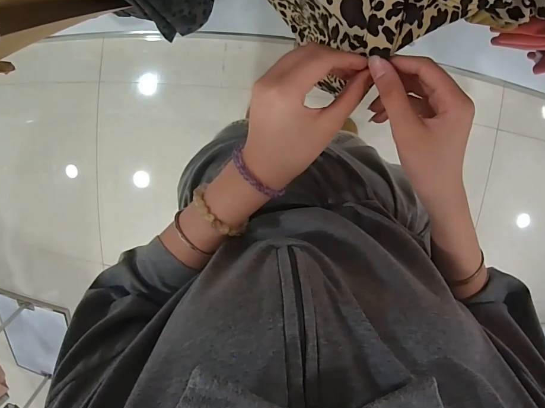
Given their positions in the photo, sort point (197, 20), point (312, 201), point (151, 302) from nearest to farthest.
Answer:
point (151, 302), point (312, 201), point (197, 20)

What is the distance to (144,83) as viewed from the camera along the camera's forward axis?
4.650 feet

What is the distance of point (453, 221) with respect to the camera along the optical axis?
269 millimetres

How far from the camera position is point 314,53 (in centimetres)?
23.7

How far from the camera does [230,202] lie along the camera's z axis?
29.5 cm

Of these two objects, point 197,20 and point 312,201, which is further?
point 197,20

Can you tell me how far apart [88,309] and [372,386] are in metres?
0.25

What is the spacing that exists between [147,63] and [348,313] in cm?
144.1

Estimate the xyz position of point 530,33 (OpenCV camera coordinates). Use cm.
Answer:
(48.0, -32.5, 50.4)

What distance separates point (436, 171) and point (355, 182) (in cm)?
13.1

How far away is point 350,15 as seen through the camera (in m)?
0.24

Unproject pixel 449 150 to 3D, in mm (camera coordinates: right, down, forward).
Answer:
(123, -38, 233)

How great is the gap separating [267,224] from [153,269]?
0.12 m

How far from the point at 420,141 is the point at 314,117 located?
0.255 feet

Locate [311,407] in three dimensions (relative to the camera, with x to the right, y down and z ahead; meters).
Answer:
(0.019, 0.109, 0.172)

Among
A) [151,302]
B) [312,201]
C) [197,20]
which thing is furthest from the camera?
[197,20]

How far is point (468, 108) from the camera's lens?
0.22 m

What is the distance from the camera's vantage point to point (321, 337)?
19.8 centimetres

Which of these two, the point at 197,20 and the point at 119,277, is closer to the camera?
the point at 119,277

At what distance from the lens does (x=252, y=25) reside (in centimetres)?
119.8

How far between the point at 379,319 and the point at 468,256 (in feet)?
0.45

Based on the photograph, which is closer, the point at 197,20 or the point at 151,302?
the point at 151,302

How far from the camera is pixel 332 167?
1.253 feet
